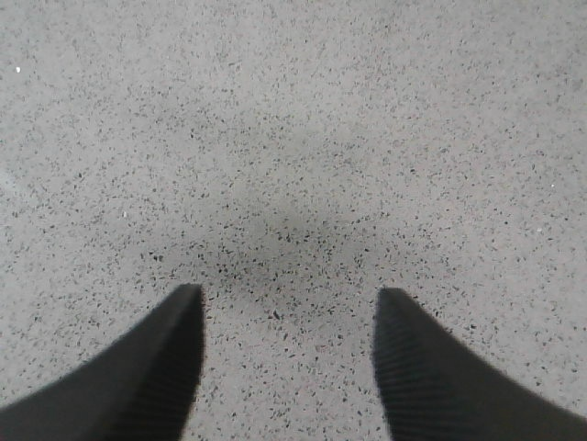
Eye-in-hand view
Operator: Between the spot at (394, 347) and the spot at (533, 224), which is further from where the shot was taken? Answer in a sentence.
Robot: Of the spot at (533, 224) and the spot at (394, 347), the more distant from the viewpoint is the spot at (533, 224).
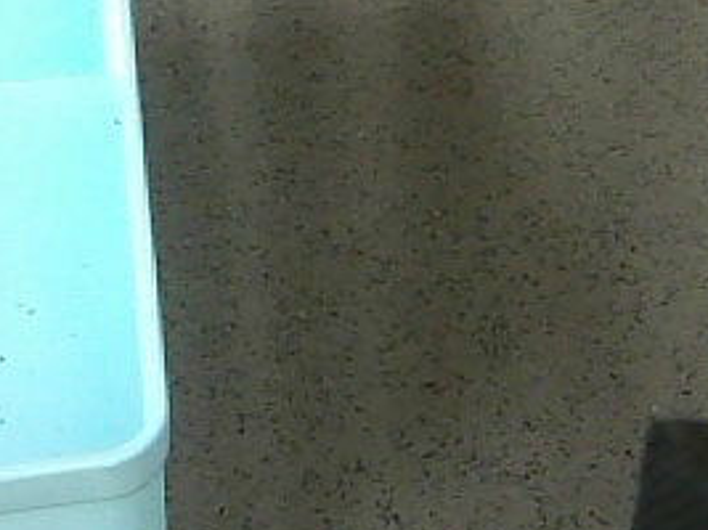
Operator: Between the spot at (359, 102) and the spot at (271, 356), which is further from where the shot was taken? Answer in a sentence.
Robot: Of the spot at (271, 356) and the spot at (359, 102), the more distant from the viewpoint is the spot at (359, 102).
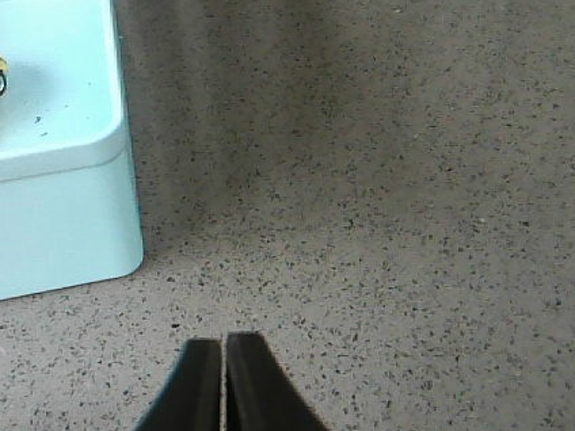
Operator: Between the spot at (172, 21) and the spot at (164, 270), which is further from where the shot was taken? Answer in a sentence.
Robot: Of the spot at (164, 270) and the spot at (172, 21), the more distant from the viewpoint is the spot at (172, 21).
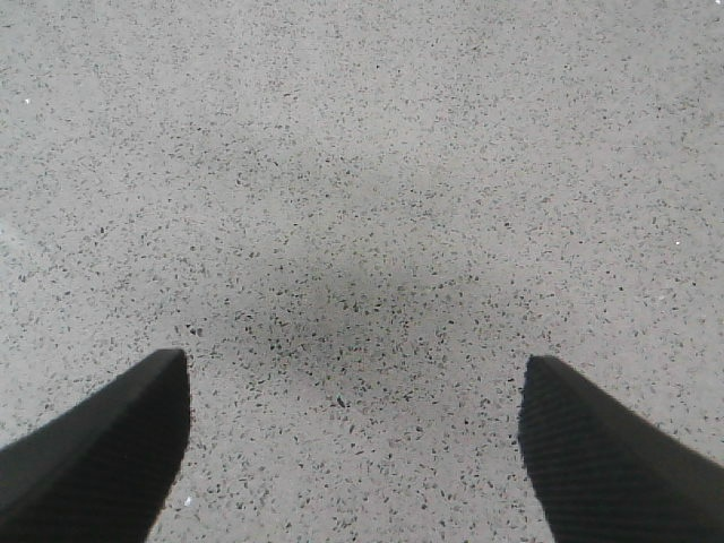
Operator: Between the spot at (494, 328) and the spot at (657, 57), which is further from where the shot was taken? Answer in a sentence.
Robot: Of the spot at (657, 57) and the spot at (494, 328), the more distant from the viewpoint is the spot at (657, 57).
